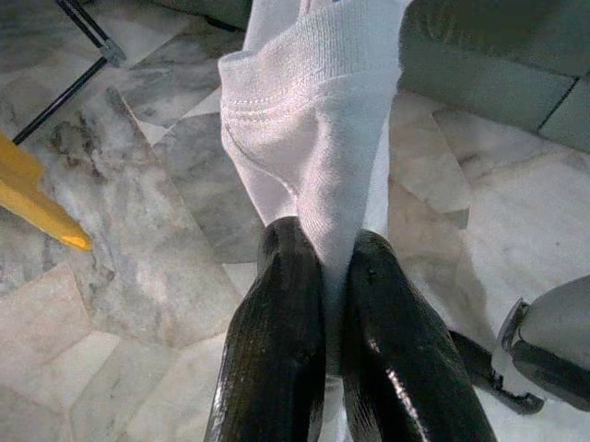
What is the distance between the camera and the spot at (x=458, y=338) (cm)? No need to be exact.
About 67 centimetres.

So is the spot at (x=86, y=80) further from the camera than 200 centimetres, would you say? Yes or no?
no

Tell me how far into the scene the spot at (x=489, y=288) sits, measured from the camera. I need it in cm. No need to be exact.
Depth: 73 centimetres.

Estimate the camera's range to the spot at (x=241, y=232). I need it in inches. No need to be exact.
About 34 inches.

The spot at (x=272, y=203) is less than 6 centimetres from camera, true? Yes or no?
no

